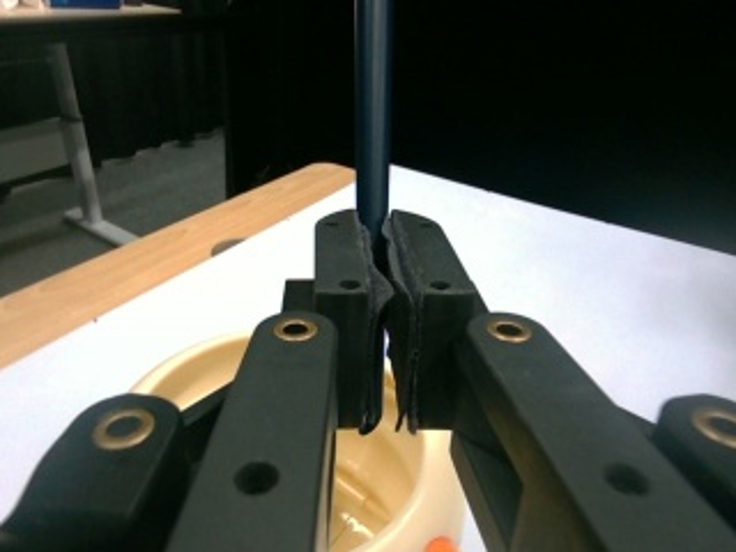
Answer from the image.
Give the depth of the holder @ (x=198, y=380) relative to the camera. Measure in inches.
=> 6.5 in
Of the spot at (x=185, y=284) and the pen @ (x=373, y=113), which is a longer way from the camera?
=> the spot at (x=185, y=284)
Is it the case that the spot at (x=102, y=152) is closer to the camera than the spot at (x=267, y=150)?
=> no
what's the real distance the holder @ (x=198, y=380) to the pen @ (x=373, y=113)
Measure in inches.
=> 4.3 in
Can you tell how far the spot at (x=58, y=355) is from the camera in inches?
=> 11.0 in
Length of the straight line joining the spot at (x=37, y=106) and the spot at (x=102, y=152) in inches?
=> 31.0 in
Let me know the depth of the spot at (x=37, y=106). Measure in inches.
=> 60.7 in
